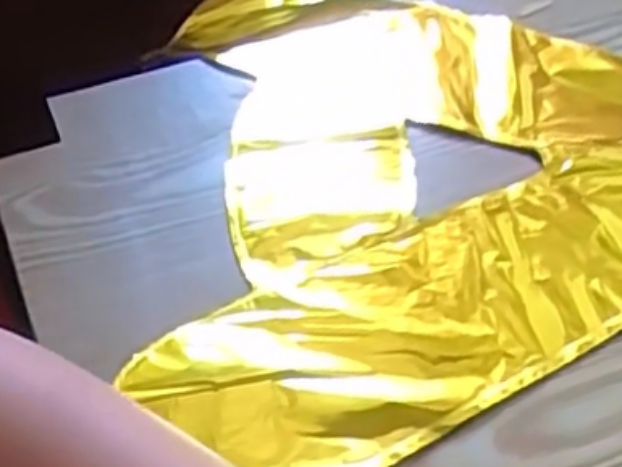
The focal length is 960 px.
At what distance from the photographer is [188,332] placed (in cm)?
42.1

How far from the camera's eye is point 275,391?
0.403 meters

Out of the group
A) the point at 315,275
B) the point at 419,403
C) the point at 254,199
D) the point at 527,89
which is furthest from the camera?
the point at 527,89

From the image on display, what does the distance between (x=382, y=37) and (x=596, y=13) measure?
0.461ft

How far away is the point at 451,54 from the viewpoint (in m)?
0.578

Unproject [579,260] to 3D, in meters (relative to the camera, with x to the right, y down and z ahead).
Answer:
(0.125, 0.013, 0.456)

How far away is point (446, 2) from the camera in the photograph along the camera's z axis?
63.1cm

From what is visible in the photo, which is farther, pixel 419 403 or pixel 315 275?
pixel 315 275

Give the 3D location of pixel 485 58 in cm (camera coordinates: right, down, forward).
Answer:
(10.2, -10.2, 57.7)

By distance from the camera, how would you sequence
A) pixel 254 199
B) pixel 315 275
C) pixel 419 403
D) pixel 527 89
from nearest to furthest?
pixel 419 403, pixel 315 275, pixel 254 199, pixel 527 89

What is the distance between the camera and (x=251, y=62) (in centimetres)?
58.1

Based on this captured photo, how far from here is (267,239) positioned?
0.479m

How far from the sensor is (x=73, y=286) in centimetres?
44.9

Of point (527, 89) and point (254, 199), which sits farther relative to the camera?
point (527, 89)

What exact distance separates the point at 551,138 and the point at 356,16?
0.159 m

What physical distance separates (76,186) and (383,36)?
211 mm

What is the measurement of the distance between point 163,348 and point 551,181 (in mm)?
218

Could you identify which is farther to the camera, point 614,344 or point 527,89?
point 527,89

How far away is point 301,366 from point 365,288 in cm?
5.5

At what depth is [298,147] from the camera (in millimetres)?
519

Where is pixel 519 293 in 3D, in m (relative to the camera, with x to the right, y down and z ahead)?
(0.094, 0.028, 0.439)

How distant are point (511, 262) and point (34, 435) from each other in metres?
0.259

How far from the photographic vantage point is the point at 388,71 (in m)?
0.564
